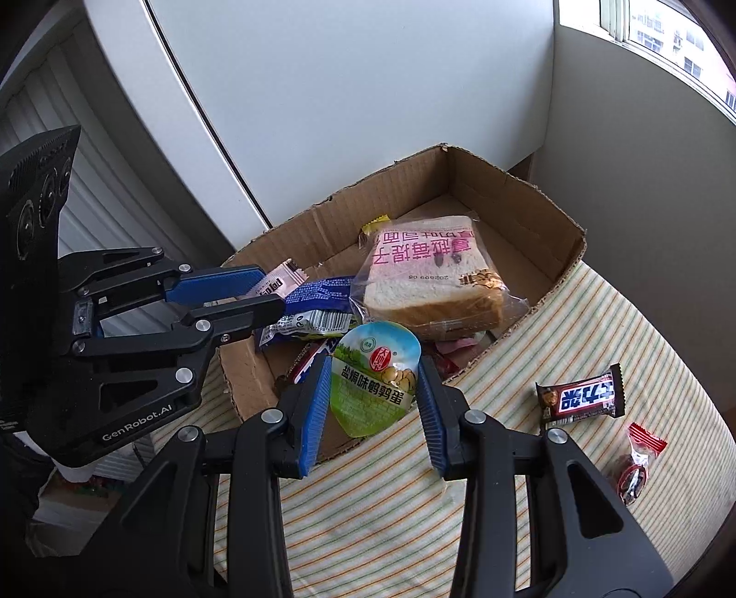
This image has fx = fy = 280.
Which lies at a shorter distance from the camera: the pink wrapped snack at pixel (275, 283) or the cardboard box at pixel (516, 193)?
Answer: Checking the pink wrapped snack at pixel (275, 283) against the cardboard box at pixel (516, 193), the one with less depth is the pink wrapped snack.
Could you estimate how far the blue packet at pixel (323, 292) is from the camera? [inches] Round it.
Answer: The estimated depth of the blue packet at pixel (323, 292) from the camera is 8 in.
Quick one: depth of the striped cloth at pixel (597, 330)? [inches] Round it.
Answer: From the viewpoint of this photo, the striped cloth at pixel (597, 330) is 7 in away.
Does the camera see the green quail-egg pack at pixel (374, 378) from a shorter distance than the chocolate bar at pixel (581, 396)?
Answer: yes
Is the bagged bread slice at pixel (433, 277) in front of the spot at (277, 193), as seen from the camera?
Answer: yes
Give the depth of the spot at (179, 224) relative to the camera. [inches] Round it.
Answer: The camera sees the spot at (179, 224) at a depth of 12 in.
